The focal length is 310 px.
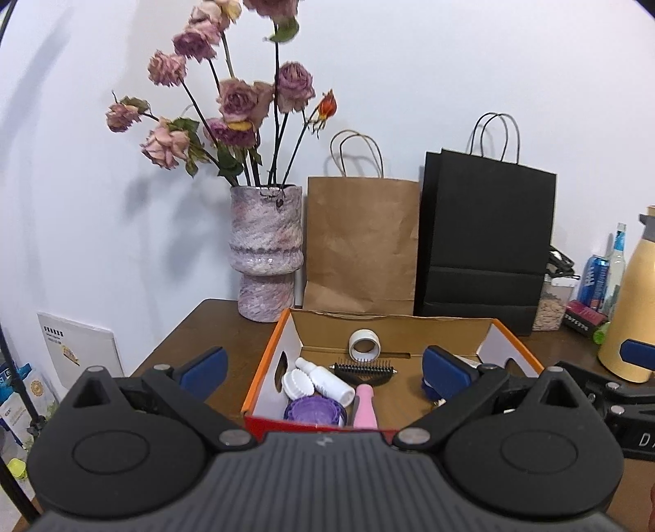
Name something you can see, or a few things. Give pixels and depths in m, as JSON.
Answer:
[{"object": "open orange-edged cardboard box", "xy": [262, 368], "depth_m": 0.289}, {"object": "mottled pink vase", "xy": [266, 249], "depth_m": 0.482}, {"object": "black paper bag", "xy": [486, 245], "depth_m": 0.477}, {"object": "brown paper bag", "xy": [360, 245], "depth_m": 0.535}]

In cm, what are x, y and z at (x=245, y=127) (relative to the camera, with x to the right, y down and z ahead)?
(-10.5, -19.0, 35.6)

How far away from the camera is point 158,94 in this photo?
52.0 centimetres

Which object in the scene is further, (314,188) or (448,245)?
(314,188)

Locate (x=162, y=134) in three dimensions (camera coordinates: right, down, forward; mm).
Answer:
(-226, -191, 347)

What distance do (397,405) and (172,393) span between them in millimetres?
325

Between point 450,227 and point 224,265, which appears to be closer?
point 450,227

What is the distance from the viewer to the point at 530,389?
0.073 metres

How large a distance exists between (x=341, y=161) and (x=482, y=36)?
0.446m

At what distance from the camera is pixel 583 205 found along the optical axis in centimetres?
53.9

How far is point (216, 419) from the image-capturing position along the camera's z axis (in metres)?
0.065

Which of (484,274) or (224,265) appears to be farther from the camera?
(224,265)

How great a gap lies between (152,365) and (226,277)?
0.294 metres

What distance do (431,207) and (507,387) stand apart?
17.86 inches

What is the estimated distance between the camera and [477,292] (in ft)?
1.637

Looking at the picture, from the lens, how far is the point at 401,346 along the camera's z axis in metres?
0.449

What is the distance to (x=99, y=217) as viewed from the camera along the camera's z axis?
2.010 ft

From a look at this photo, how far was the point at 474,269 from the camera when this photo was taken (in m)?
0.490
